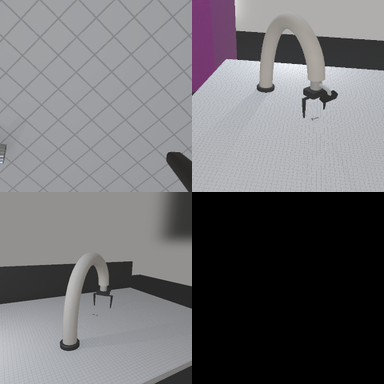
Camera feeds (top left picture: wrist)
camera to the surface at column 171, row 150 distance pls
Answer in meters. 0.18
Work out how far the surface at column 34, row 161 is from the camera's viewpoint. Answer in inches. 7
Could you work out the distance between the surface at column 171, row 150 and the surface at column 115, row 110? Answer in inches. 2
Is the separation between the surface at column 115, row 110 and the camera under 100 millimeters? No.
